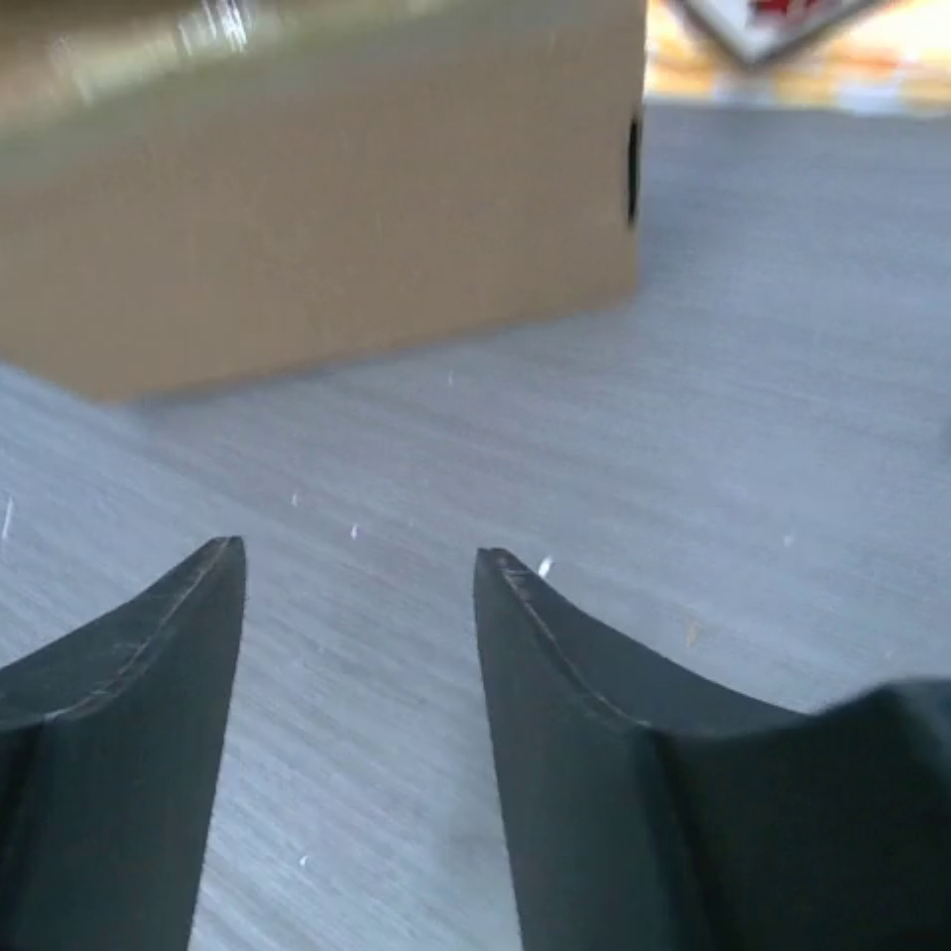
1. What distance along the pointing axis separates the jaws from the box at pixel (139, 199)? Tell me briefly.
About 13.3 cm, forward only.
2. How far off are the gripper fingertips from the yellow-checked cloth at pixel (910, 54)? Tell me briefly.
31.8 cm away.
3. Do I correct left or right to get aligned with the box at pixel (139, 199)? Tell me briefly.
Left.
